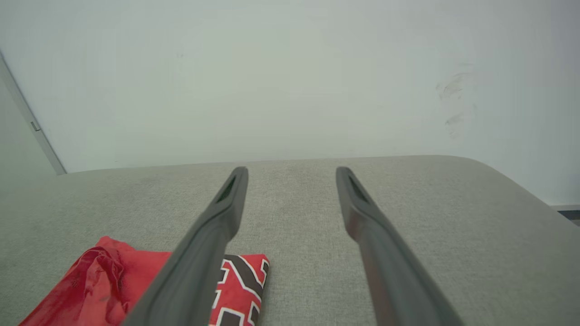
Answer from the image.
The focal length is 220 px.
Question: Please identify which of the spot at pixel (73, 94) and the spot at pixel (108, 251) is nearest the camera.
Answer: The spot at pixel (108, 251)

Question: Estimate how far the spot at pixel (73, 94) lies from the spot at pixel (175, 106) in the physical scene. Say it as you would aloud.
Answer: Thirty-nine centimetres

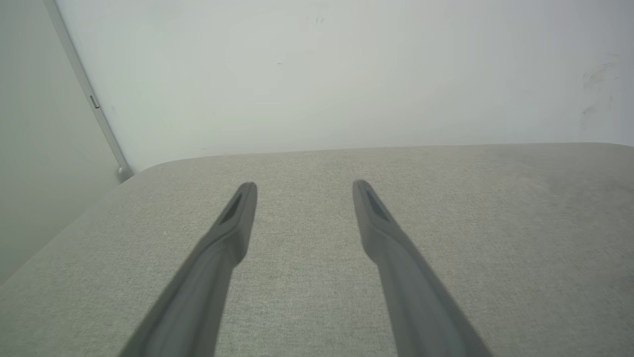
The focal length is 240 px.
Question: Please identify which of the spot at pixel (357, 129) and the spot at pixel (548, 243) is nearest the camera.
Answer: The spot at pixel (548, 243)

Question: Estimate how far the spot at pixel (525, 210) lies from the spot at pixel (180, 15) in the physical scene. Say it as you would aloud.
Answer: Eighty centimetres

